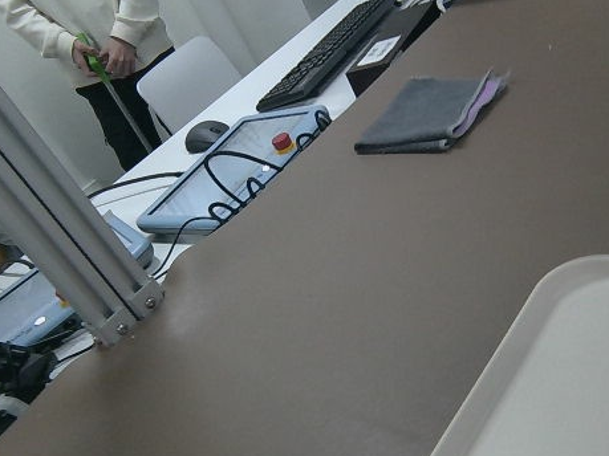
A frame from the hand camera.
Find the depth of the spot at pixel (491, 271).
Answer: Around 16.1 inches
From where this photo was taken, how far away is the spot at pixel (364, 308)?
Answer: Around 17.3 inches
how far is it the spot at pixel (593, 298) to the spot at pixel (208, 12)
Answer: Around 95.1 inches
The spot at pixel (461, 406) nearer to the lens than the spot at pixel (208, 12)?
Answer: Yes
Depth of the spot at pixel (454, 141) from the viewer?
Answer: Around 22.2 inches
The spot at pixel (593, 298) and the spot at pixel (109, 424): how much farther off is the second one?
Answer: Around 4.8 inches
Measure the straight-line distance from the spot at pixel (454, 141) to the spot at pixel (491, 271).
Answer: Around 7.6 inches
